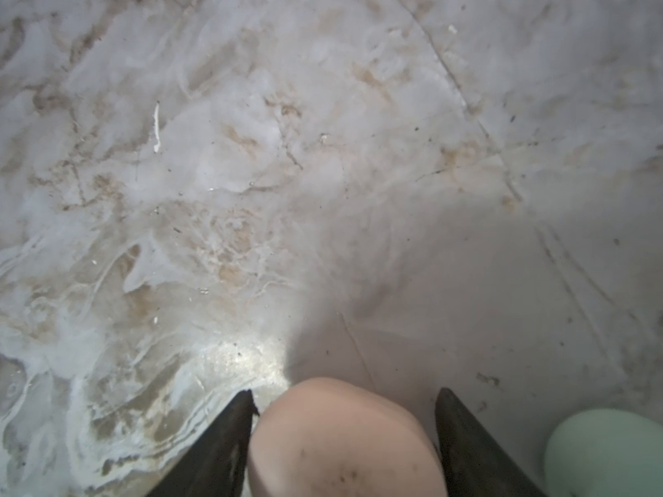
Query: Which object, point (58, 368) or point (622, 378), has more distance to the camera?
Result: For point (58, 368) versus point (622, 378), the deeper object is point (58, 368).
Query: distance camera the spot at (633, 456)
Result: The spot at (633, 456) sits 66 millimeters from the camera.
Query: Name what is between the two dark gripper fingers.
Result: A pale pink, rounded object
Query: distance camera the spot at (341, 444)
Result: The z-distance from the camera to the spot at (341, 444) is 74 millimeters.
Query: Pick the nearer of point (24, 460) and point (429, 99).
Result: Weighing point (24, 460) against point (429, 99) for camera distance, the nearer is point (429, 99).
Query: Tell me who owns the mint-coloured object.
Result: I can't tell who owns it from the photo.
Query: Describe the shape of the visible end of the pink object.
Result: Rounded, with soft edges
